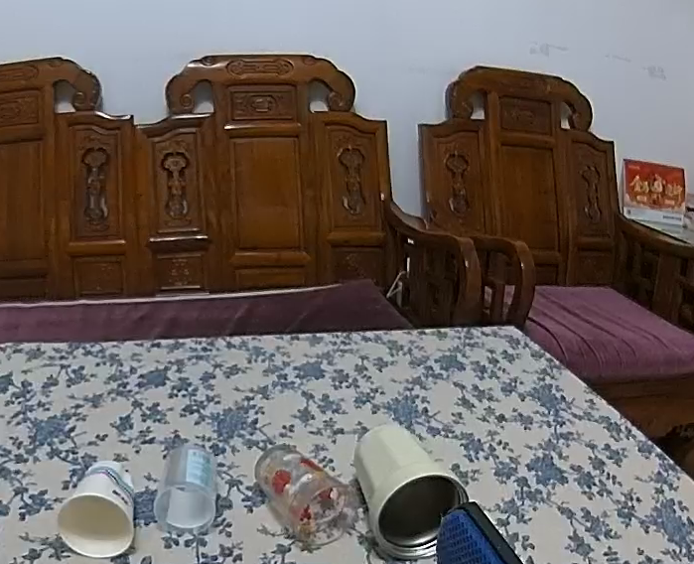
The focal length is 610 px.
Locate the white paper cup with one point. (97, 523)
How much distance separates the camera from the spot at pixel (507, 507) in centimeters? about 61.2 cm
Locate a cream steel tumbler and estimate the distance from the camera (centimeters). (405, 492), 54.4 cm
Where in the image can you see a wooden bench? (97, 223)
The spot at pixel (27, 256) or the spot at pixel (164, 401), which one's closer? the spot at pixel (164, 401)
